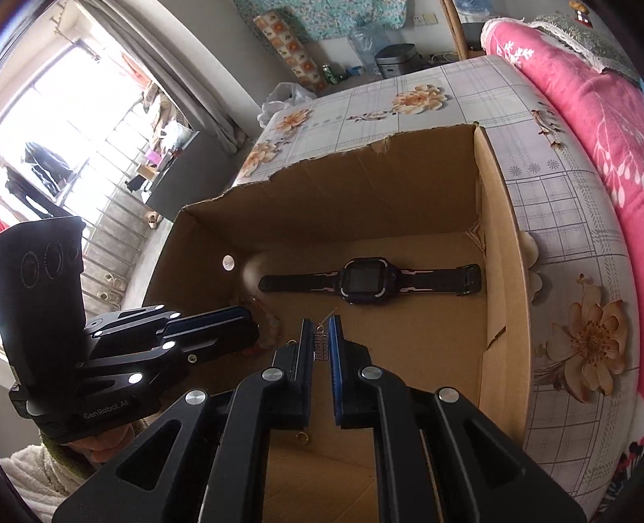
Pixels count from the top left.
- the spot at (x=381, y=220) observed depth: 21.4 centimetres
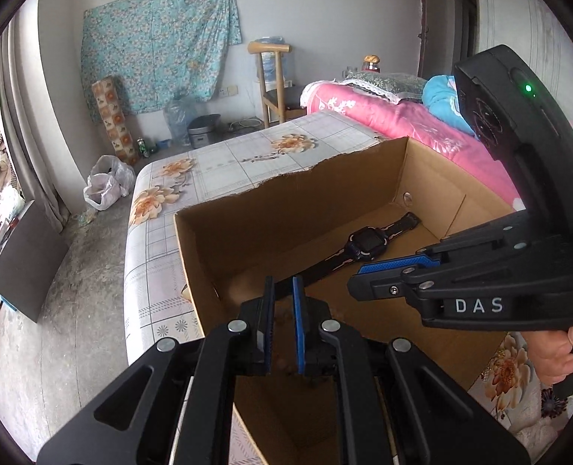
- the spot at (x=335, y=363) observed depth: 6.6 centimetres
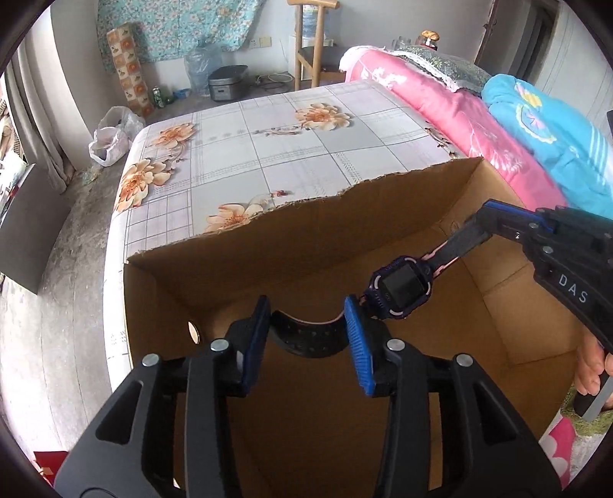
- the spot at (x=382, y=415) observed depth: 15.9 centimetres
